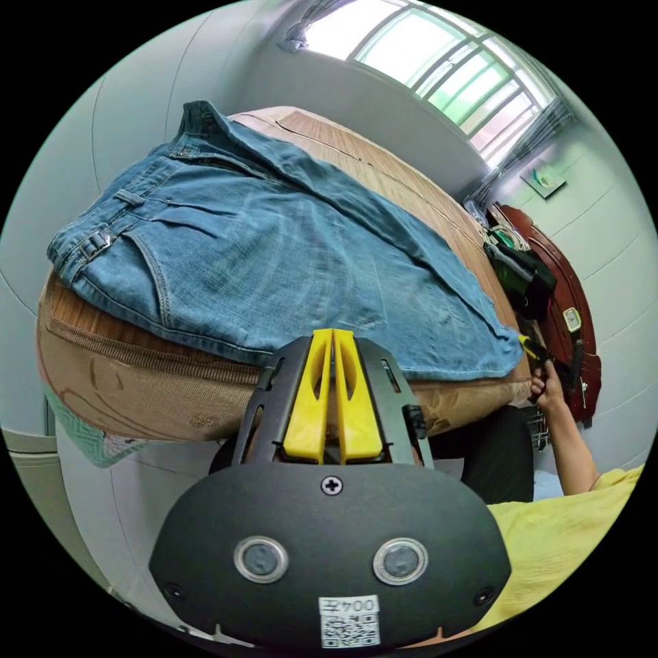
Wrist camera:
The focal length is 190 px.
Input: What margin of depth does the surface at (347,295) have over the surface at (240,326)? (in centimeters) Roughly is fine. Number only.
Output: 8
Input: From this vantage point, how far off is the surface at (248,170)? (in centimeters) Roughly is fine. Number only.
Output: 22
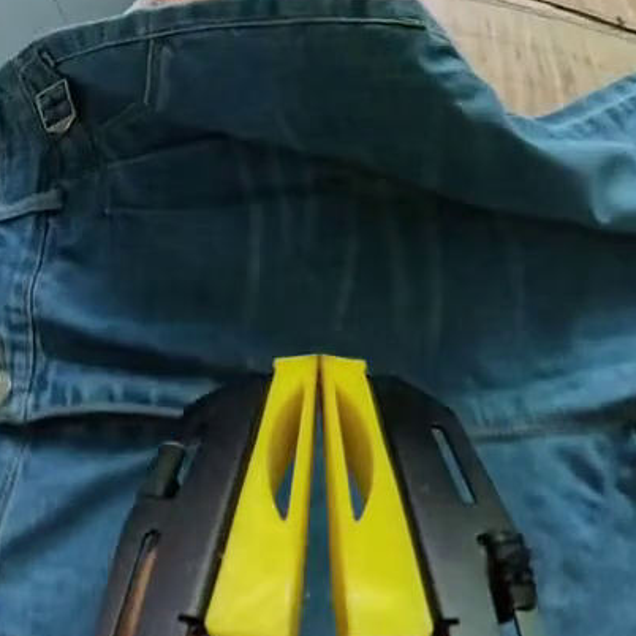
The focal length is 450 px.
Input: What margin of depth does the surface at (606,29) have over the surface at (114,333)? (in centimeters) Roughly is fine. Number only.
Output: 16
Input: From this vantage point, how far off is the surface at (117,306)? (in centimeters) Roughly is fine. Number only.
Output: 21
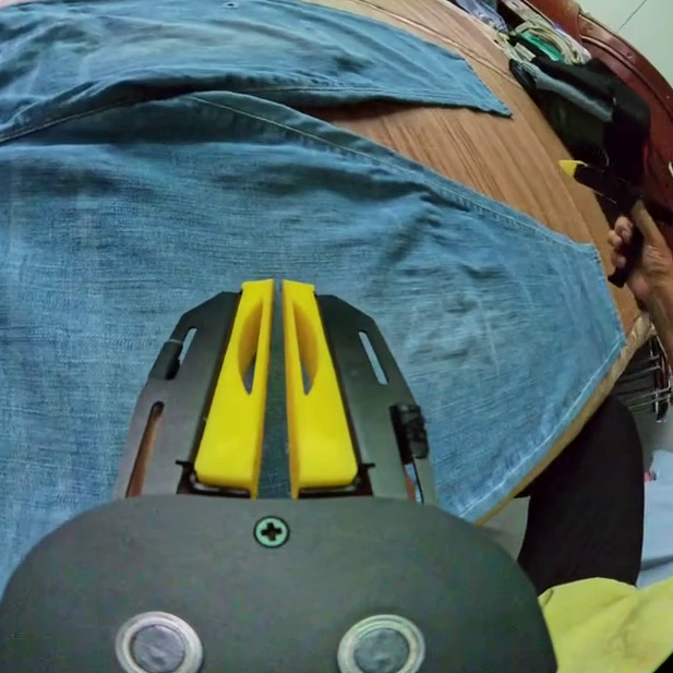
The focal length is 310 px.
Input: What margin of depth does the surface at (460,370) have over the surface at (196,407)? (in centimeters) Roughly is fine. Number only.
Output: 14
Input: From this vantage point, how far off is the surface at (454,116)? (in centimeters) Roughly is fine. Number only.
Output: 34
